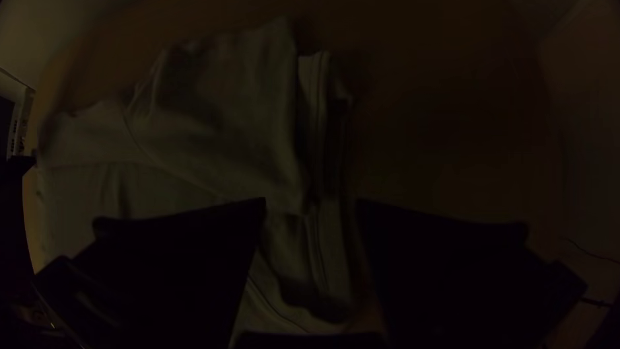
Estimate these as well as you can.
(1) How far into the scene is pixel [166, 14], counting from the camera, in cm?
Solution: About 19.2 centimetres
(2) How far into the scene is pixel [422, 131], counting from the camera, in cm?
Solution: About 16.4 centimetres
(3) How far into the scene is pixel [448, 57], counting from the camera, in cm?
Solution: About 16.5 centimetres
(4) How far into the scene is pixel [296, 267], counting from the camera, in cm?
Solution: About 16.2 centimetres
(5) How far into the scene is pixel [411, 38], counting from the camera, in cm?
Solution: About 16.9 centimetres
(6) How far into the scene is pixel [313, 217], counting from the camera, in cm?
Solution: About 16.3 centimetres
